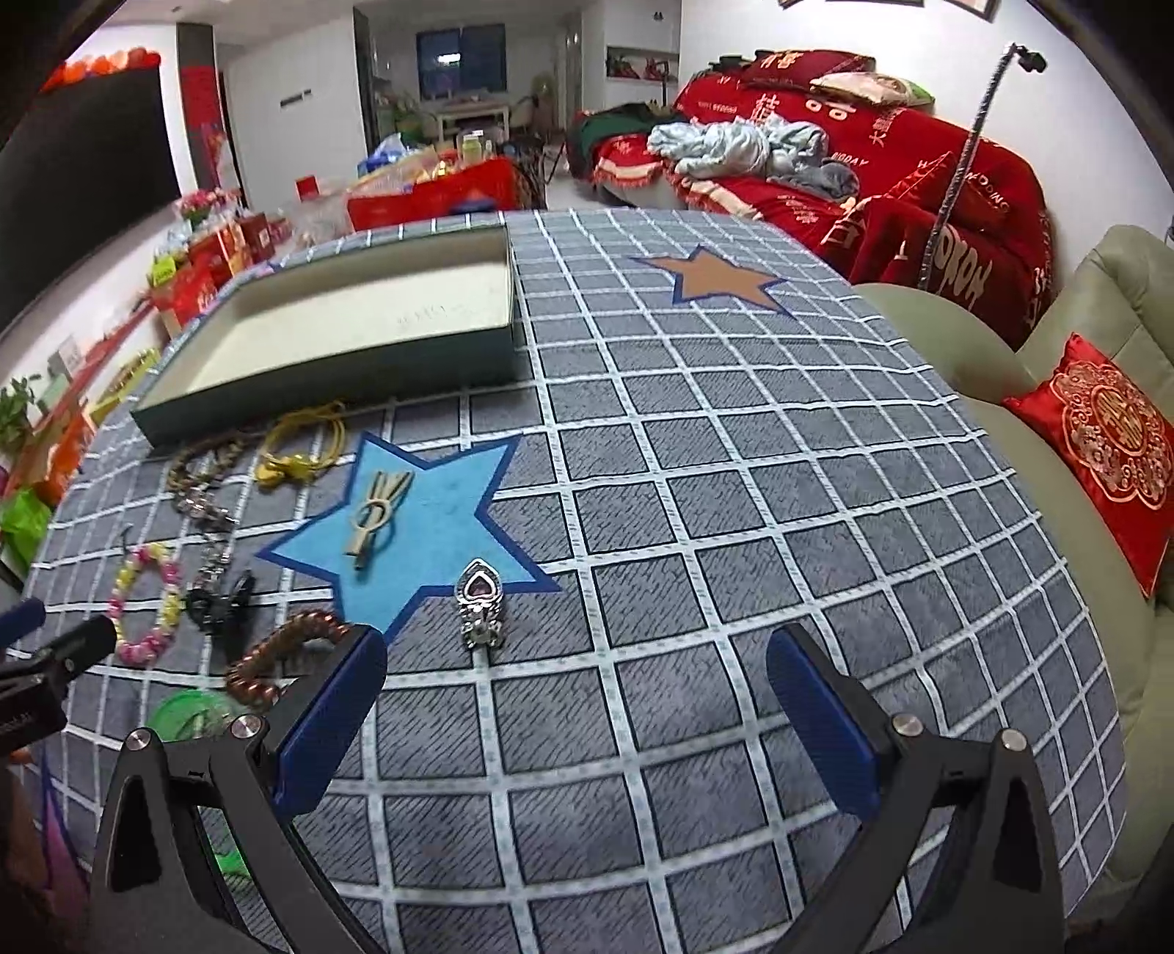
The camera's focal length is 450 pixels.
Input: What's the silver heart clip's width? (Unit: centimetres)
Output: 1.7
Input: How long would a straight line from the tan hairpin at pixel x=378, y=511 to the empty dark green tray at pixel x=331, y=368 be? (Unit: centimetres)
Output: 9.7
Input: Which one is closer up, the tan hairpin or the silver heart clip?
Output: silver heart clip
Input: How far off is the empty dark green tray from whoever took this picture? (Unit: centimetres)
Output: 21.8
